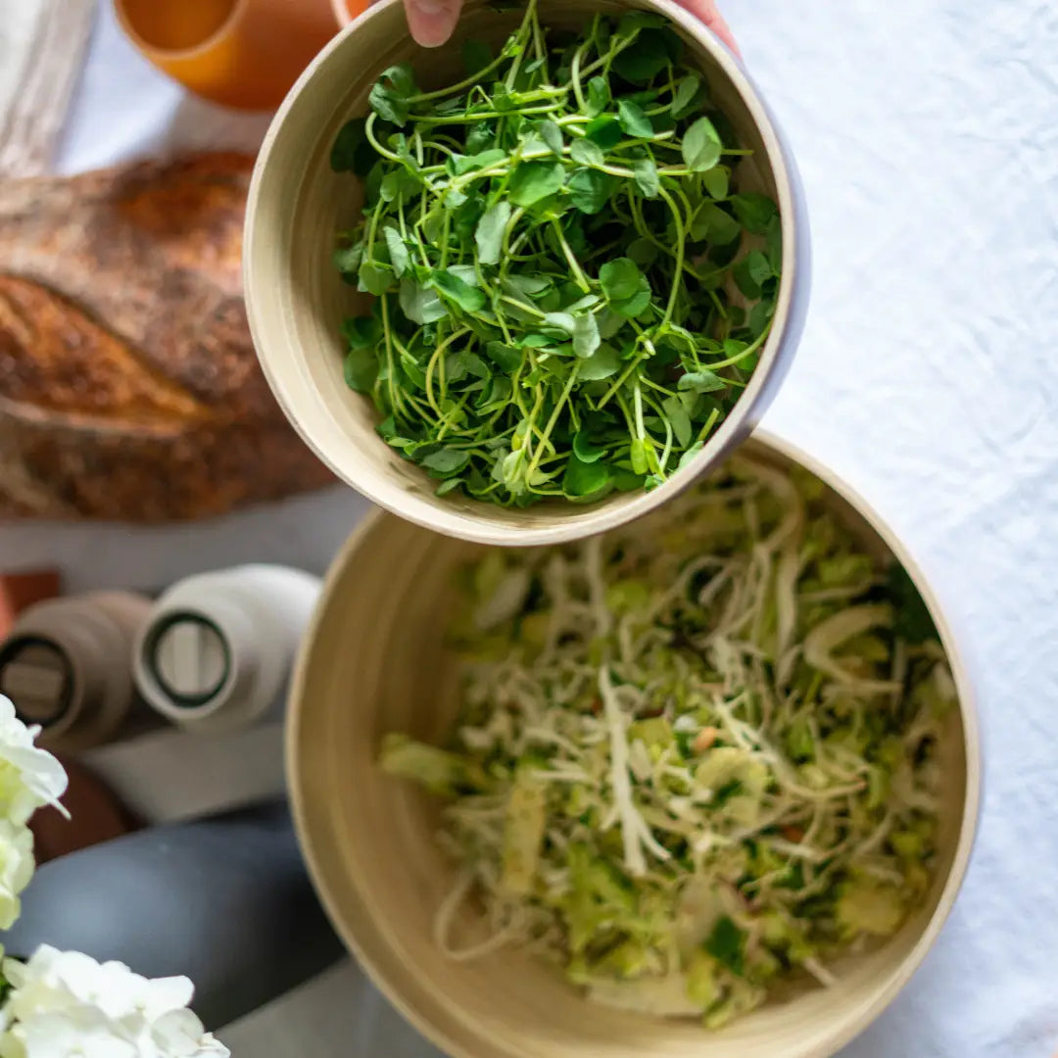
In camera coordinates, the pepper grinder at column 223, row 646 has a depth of 73.7 cm.
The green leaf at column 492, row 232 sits 56.8 cm from the camera.
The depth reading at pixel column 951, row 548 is 71.2 cm.
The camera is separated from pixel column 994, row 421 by 70.8 cm.
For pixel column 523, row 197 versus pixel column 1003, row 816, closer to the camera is pixel column 523, row 197.
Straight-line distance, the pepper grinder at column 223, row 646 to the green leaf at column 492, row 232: 25.1 cm.
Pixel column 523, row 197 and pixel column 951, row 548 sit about 25.4 cm from each other.
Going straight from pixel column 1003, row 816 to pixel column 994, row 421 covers 15.8 cm.
